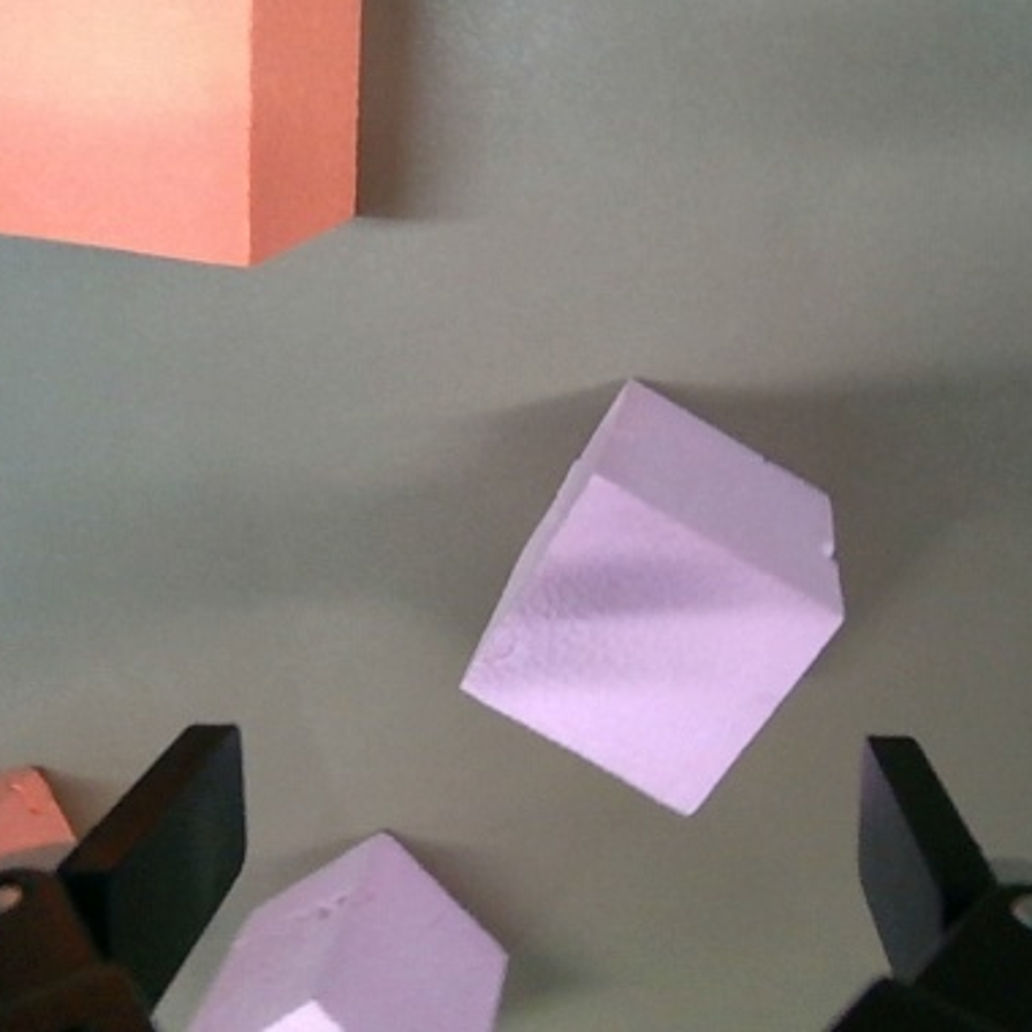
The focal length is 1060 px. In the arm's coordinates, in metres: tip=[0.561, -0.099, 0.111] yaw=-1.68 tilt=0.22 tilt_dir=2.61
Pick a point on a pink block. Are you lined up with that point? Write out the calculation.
Pink block: at (669, 604)
Going straight down, the gripper lands at: (594, 615)
Offset right in the picture: about 0.016 m
Offset up in the picture: about 0.004 m
Picture right, in the arm's axes = (cos(yaw), sin(yaw)) = (cos(-1.68), sin(-1.68)) = (-0.109, -0.994)
Picture up, in the arm's axes = (-sin(yaw), cos(yaw)) = (0.994, -0.109)
Move = offset right * picture right + offset up * picture up = 0.016 * (-0.109, -0.994) + 0.004 * (0.994, -0.109) = (0.002, -0.016) m
Goal = tip + move = (0.561, -0.099) + (0.002, -0.016) = (0.563, -0.115) m
Distance to move = sqrt(0.002^2 + (-0.016)^2) = 0.016 m
Lined up (within 0.02 m)? 0.016 < 0.02, so yes
